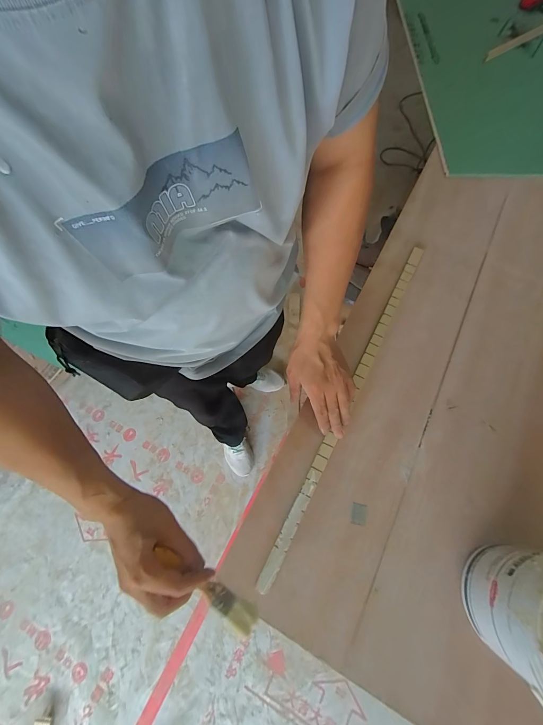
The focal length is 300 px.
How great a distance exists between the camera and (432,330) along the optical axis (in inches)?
21.96

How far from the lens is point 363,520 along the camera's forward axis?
0.45 metres

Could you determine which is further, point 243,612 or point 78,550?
point 78,550

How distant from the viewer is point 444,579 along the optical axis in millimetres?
428

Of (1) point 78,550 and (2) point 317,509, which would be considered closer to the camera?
(2) point 317,509

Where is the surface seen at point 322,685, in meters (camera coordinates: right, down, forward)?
(0.165, 1.044, 0.953)

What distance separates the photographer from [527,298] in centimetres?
57.6

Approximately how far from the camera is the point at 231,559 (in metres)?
0.43

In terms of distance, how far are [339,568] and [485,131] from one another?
5.117 feet

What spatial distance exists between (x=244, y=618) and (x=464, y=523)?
0.35 metres

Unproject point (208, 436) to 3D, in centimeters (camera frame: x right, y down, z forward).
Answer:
(-26.5, 30.8, 123.6)

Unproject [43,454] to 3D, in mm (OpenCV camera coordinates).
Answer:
(-244, 98, 316)

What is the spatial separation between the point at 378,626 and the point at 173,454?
3.190 feet

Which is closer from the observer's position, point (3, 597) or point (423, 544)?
point (423, 544)

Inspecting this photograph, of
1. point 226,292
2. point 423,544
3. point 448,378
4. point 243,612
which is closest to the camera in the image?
point 226,292

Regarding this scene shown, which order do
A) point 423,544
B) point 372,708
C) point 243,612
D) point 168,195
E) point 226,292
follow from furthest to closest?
point 372,708, point 423,544, point 243,612, point 226,292, point 168,195

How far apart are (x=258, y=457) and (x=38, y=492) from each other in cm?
85.6

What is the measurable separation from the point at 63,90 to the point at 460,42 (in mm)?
1685

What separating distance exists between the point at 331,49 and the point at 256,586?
567 mm

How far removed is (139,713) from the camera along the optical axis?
91.4cm

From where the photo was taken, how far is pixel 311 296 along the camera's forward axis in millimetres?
420

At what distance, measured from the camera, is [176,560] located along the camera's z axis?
0.33 meters

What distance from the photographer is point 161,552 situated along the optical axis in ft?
1.05
